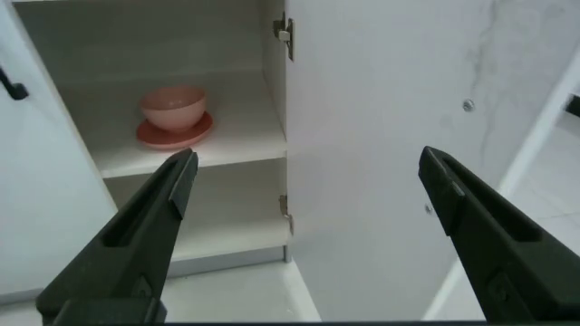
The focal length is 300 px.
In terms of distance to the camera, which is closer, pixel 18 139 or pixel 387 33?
pixel 387 33

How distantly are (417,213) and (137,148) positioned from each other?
563 millimetres

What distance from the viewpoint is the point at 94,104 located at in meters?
0.746

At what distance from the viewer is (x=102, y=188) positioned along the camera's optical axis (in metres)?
0.553

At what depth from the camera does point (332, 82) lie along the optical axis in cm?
36.8

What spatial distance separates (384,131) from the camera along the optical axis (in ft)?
0.948

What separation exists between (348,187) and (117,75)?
2.642ft

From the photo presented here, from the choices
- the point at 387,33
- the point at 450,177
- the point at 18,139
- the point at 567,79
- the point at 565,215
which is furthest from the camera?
the point at 565,215

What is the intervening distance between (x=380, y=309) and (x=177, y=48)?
2.759ft

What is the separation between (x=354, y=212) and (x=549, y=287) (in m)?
0.334

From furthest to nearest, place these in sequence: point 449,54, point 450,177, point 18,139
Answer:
point 18,139
point 449,54
point 450,177

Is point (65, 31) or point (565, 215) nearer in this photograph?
point (65, 31)

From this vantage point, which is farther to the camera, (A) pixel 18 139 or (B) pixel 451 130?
(A) pixel 18 139

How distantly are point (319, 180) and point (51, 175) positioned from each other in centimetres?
47.3

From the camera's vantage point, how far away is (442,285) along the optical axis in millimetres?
261

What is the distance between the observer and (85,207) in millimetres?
571

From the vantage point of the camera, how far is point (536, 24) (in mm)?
149

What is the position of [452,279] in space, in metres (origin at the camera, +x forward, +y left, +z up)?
(0.244, -0.137, -0.095)

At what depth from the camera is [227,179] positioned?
89.1 centimetres

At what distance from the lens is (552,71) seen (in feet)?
0.485

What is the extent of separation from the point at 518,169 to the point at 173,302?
2.654ft

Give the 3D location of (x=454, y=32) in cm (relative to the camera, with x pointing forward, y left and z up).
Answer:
(19.2, -11.0, 8.8)

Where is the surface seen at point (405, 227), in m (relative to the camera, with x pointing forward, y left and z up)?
(0.293, -0.117, -0.062)
